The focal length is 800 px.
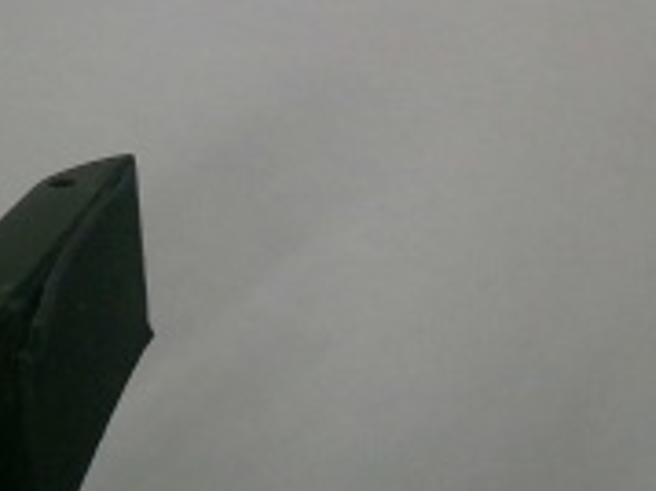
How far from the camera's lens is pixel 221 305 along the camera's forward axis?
0.573ft

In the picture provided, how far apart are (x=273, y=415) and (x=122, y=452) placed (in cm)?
3.1

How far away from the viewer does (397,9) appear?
216 mm

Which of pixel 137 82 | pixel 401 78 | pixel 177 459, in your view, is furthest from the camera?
pixel 401 78

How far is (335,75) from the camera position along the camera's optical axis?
20.3cm

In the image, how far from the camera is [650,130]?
0.227 metres

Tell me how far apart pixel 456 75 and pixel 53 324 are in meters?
0.162

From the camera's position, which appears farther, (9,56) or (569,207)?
(569,207)

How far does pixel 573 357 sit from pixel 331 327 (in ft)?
0.202

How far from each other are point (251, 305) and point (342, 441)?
3.5cm

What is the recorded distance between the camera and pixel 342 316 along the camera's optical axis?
0.182 meters

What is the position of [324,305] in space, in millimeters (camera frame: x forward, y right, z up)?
(181, -1, -13)

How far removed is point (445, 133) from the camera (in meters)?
0.206

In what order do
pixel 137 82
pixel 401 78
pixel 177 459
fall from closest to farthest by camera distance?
pixel 177 459 → pixel 137 82 → pixel 401 78

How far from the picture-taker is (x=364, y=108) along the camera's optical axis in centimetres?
20.2

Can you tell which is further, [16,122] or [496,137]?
[496,137]

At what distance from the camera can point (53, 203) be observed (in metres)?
0.086

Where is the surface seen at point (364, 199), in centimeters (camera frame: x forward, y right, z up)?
(19.3, 0.9, 1.1)

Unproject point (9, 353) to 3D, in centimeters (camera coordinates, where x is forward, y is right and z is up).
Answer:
(6.8, -2.7, -0.9)

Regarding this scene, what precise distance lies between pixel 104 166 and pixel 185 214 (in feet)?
0.281

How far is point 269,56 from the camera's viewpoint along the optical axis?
0.199m
